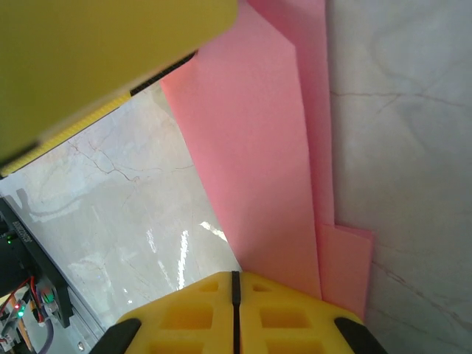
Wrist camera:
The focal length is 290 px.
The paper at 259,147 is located 4.8 cm from the end effector's fingertips.
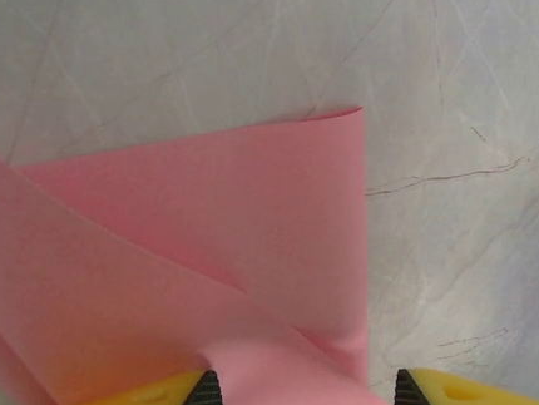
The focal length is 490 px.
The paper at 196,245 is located 3.6 cm from the end effector's fingertips.
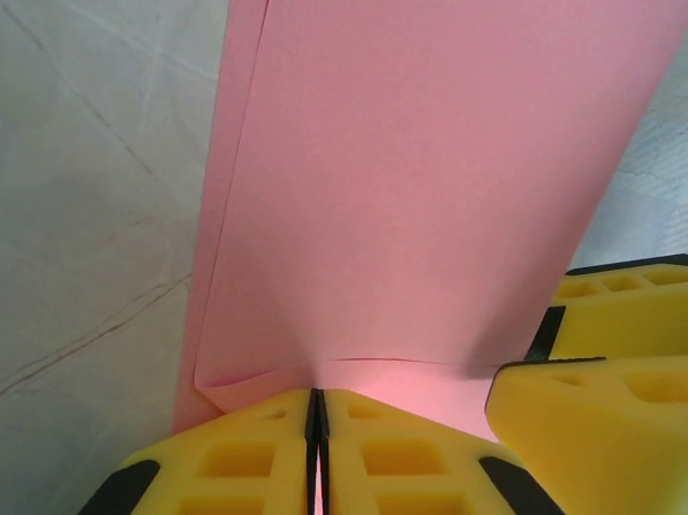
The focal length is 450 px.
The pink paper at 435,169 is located 5.5 cm from the end effector's fingertips.
